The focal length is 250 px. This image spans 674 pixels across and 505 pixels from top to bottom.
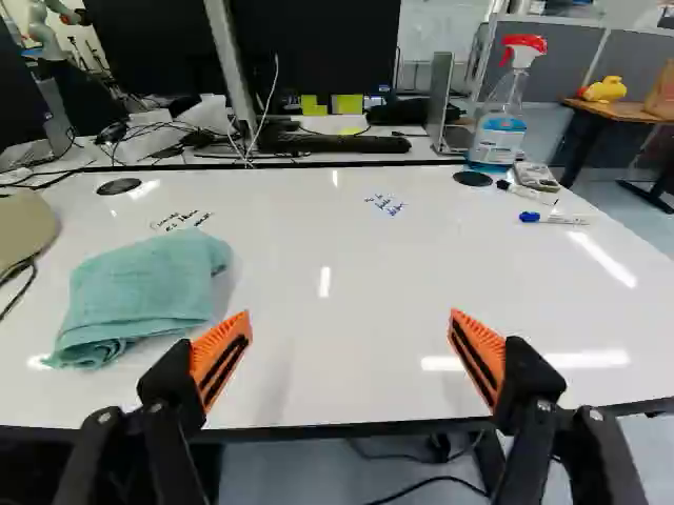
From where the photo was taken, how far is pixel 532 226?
433 mm

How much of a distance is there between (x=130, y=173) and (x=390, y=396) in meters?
0.78

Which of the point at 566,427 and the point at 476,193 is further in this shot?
the point at 476,193

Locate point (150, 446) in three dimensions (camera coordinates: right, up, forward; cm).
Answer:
(-7.3, -6.9, 9.1)

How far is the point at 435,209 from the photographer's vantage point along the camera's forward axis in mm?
478

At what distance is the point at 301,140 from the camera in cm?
71.0

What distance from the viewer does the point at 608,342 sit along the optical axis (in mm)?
260

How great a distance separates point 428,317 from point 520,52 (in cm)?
53.2

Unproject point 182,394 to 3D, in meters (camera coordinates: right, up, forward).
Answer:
(-0.074, -0.059, 0.112)

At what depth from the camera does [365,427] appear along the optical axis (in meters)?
0.21

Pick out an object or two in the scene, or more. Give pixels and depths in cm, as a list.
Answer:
- folded teal-green cloth towel [149,289]: 25.3 cm
- white-topped table [348,264]: 35.7 cm

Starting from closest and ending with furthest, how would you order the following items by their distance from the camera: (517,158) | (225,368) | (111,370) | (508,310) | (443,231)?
1. (225,368)
2. (111,370)
3. (508,310)
4. (443,231)
5. (517,158)

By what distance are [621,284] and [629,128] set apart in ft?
10.00

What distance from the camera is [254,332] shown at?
27.0cm

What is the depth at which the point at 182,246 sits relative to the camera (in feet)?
0.91

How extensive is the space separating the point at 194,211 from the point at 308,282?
30.3cm

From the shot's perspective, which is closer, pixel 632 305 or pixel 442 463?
pixel 632 305

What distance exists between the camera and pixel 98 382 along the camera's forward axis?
22.6 centimetres
